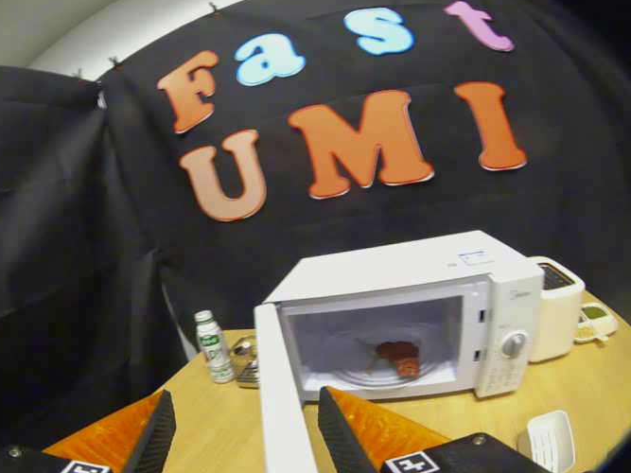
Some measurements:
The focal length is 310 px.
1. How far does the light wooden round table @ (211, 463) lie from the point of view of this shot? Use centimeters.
32 cm
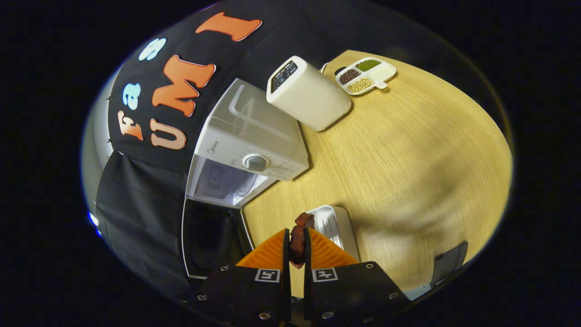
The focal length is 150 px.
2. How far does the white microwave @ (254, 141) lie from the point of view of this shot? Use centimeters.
24 cm
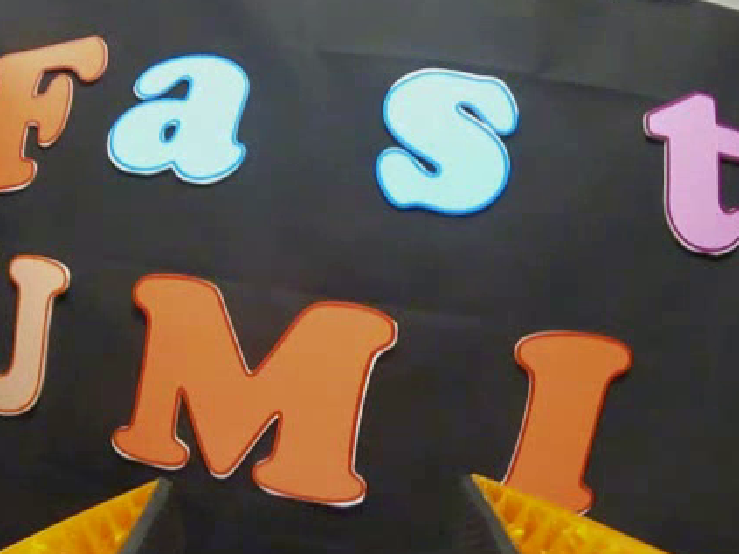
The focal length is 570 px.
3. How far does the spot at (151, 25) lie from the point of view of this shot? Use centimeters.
82 cm
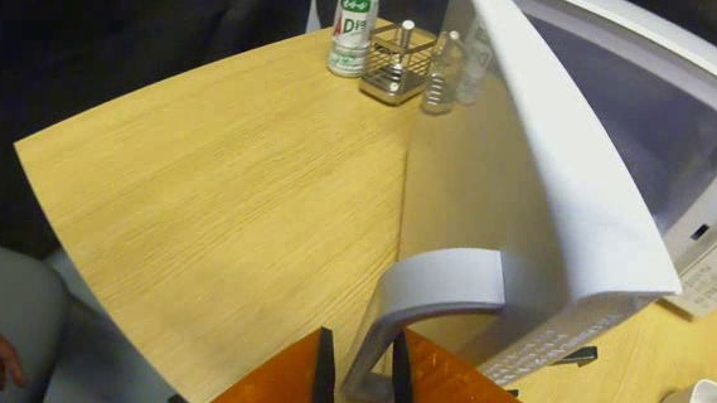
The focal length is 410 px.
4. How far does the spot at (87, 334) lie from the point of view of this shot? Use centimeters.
88 cm
